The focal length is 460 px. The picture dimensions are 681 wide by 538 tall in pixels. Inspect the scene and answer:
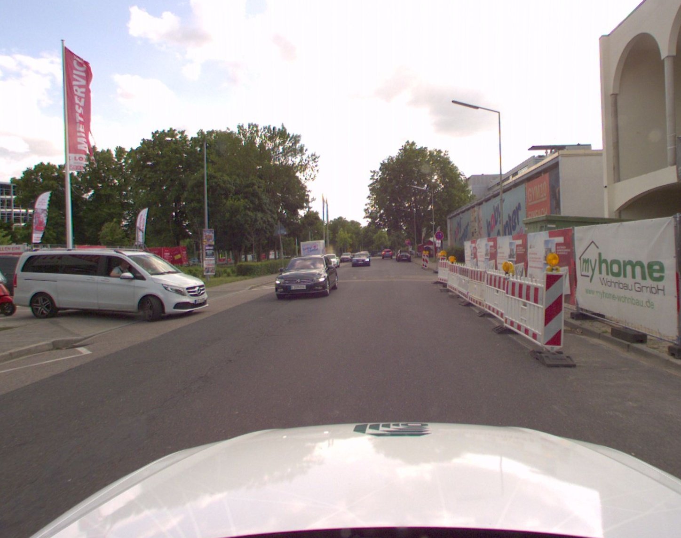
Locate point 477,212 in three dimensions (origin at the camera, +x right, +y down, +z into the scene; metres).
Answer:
(16.53, -6.73, 53.27)

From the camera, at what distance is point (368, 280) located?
2360cm

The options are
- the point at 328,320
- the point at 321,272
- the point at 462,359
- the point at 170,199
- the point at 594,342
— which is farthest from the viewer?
the point at 170,199

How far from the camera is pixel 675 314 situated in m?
6.17

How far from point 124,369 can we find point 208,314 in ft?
20.9

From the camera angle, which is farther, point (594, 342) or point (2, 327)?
point (2, 327)

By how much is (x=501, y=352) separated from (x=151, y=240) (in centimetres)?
8186

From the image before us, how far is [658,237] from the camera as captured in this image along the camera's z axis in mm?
6382

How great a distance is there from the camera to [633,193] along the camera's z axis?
1941 cm

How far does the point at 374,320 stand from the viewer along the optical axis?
10.2 meters

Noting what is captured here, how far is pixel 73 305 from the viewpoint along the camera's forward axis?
43.7ft

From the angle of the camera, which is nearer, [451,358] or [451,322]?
[451,358]

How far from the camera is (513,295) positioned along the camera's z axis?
804 centimetres

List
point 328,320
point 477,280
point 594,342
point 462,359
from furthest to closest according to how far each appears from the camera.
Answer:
point 477,280, point 328,320, point 594,342, point 462,359

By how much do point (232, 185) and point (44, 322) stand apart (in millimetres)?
42102

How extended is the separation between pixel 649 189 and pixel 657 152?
161 inches

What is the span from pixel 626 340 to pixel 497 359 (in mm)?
2596

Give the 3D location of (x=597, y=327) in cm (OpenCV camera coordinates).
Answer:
(510, 114, 862)

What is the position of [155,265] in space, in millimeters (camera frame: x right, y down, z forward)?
(-5358, -113, 13997)

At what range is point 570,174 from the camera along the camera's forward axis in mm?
26525

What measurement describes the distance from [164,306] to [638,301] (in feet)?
38.0

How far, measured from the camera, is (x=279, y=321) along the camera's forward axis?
10.8m
